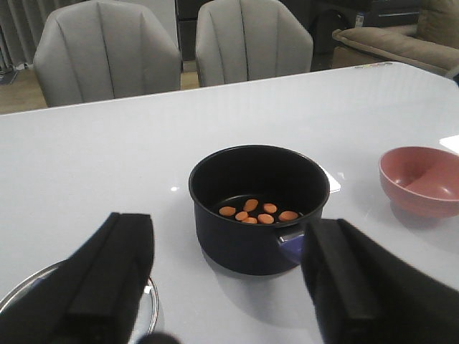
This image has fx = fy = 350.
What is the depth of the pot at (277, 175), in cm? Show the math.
Real size ≈ 17.4 cm
Edges: (228, 268), (274, 146)
Size in the image = sqrt((274 - 228)^2 + (268 - 146)^2) = 130 px
Depth = focal length * real size / size in the image = 350 * 17.4 / 130 = 46.8 cm
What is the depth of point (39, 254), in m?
0.438
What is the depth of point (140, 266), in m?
0.098
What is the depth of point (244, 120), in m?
0.762
